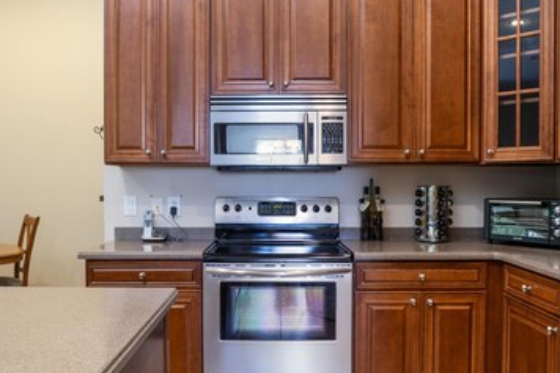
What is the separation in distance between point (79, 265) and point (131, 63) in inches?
108

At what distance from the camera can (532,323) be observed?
2.26 meters

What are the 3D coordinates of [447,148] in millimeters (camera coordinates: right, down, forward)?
(1001, -223, 2851)

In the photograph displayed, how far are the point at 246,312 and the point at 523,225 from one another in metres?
1.65

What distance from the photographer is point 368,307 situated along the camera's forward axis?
2.58 metres

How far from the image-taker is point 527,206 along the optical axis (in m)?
2.71

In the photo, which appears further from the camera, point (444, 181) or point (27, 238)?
point (27, 238)

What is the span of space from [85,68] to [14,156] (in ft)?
3.70

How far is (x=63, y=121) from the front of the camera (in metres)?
4.86

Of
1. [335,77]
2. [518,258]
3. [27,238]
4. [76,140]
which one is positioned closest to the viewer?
[518,258]

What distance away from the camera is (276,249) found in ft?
9.07

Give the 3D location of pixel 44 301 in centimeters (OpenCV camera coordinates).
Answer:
(-69, 34, 143)

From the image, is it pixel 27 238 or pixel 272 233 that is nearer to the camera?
pixel 272 233

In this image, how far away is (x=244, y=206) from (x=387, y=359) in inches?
48.3

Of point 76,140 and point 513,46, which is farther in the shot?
point 76,140

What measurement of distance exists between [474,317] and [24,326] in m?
2.19

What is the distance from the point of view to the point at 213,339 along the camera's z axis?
2.57 metres

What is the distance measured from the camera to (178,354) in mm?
2620

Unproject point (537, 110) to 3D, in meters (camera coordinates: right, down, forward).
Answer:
(1.41, -0.41, 2.61)

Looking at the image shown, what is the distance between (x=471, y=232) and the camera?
10.3 feet

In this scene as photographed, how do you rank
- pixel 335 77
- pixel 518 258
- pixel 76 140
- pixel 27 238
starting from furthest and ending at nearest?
pixel 76 140 > pixel 27 238 > pixel 335 77 > pixel 518 258

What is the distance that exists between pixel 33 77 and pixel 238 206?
10.1 ft

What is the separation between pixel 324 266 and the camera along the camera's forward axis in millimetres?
2548
